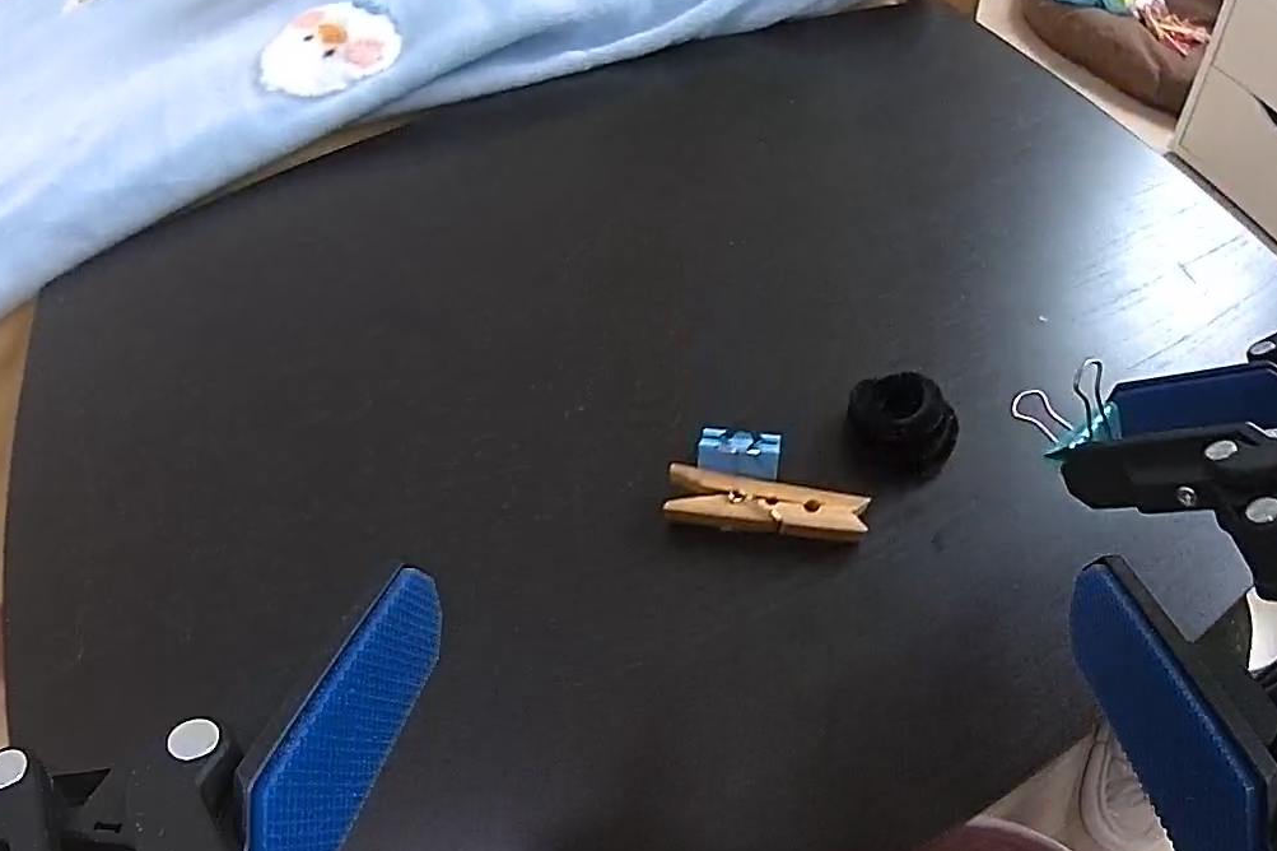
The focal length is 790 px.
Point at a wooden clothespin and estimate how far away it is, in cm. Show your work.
Pixel: (728, 502)
Opposite edges: (690, 495), (864, 525)
Size in the image = √((864 - 690)² + (525 - 495)²) = 177 px
Physical size ≈ 5.2 cm
Distance from the camera = focal length × physical size / size in the image = 790 × 5.2 / 177 = 23.2 cm
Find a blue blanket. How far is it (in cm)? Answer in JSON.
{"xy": [233, 1], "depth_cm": 44.0}
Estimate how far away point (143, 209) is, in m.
0.316
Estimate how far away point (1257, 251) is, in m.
0.335
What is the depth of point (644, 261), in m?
0.310
